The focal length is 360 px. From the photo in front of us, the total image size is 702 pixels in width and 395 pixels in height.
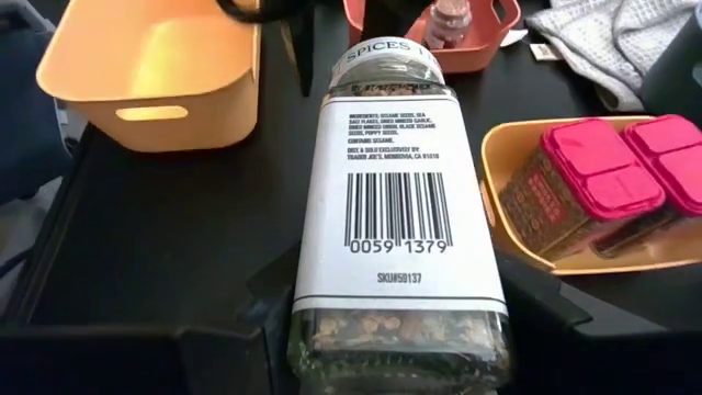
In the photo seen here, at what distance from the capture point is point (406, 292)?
6.7cm

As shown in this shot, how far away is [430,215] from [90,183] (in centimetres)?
31.9

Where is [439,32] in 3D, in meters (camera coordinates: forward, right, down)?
(0.328, 0.080, -0.152)

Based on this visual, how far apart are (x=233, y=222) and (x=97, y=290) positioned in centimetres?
10.3

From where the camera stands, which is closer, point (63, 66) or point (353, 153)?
point (353, 153)

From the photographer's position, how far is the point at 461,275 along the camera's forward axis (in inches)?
2.71

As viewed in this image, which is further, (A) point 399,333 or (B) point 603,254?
(B) point 603,254

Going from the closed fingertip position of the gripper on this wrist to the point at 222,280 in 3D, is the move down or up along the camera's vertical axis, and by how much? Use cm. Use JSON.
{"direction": "down", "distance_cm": 4.0}

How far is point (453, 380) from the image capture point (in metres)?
0.062

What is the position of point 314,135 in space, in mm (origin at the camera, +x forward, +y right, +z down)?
(321, -34, -56)

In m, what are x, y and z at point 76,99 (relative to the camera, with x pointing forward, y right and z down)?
(0.233, -0.181, -0.065)

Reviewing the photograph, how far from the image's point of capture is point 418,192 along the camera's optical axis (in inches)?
3.10

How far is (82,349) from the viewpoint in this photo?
3.5 centimetres

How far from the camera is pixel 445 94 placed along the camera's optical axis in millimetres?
96

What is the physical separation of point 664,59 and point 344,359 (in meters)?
0.391

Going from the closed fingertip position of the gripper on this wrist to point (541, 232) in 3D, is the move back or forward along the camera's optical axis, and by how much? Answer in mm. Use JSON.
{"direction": "forward", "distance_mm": 136}

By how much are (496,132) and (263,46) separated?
26.1 cm

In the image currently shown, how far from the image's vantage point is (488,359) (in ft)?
0.202

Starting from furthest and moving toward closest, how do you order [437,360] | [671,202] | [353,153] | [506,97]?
1. [506,97]
2. [671,202]
3. [353,153]
4. [437,360]

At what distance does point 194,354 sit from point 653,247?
1.083ft

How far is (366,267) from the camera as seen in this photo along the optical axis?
7.0cm

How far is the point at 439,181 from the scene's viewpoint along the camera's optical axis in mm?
80

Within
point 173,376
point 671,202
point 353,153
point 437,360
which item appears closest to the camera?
point 173,376

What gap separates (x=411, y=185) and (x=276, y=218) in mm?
214

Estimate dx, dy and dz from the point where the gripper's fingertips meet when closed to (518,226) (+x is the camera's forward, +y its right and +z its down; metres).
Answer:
(0.159, 0.115, 0.003)

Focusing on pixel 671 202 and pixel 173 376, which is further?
pixel 671 202

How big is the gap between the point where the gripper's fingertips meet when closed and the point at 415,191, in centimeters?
3.6
